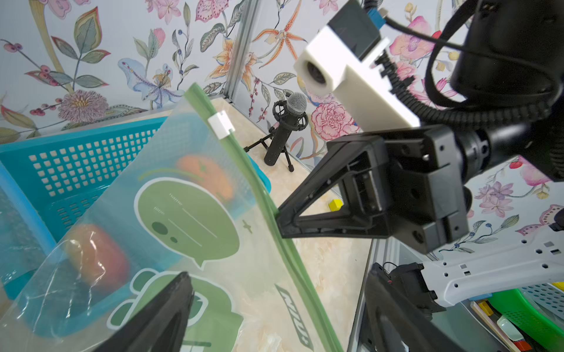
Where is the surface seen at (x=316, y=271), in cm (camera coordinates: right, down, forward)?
(8.7, 21.9, 46.1)

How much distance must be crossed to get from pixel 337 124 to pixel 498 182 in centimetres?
44.1

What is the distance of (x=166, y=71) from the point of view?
21.80 inches

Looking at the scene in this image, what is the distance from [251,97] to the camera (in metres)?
0.796

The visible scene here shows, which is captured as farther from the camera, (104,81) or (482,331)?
(482,331)

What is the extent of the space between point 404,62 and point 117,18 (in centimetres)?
65.8

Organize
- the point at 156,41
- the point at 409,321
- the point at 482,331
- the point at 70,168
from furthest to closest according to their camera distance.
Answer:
the point at 482,331 → the point at 156,41 → the point at 70,168 → the point at 409,321

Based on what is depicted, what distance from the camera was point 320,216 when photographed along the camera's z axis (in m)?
0.150

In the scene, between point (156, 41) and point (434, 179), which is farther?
point (156, 41)

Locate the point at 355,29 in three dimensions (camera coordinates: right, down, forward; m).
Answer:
(0.046, -0.081, 0.120)

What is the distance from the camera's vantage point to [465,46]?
13.5cm

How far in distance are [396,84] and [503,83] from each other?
5.8 centimetres

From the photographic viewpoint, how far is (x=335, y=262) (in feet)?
1.634

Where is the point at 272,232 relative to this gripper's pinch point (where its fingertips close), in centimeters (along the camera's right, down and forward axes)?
(-0.5, -0.9, 5.0)

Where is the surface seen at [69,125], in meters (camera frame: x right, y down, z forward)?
(-0.472, -0.096, 0.443)

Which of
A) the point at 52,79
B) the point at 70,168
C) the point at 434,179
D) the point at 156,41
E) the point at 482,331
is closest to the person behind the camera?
the point at 434,179

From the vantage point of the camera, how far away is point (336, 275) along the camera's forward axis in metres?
0.477

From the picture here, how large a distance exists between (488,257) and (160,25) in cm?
78.2

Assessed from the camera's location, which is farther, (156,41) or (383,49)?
(156,41)

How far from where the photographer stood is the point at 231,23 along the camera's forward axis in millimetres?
634

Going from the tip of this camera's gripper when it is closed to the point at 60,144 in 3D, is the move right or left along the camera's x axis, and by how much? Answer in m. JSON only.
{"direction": "left", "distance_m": 0.334}

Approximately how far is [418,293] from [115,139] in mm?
619

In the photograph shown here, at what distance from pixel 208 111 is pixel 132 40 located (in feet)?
1.585

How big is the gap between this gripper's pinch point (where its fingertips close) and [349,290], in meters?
0.458

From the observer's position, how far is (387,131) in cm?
13.7

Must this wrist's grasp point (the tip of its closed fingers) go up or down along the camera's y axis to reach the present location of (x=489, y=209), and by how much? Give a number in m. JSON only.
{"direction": "down", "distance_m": 0.051}

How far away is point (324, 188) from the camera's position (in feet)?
0.443
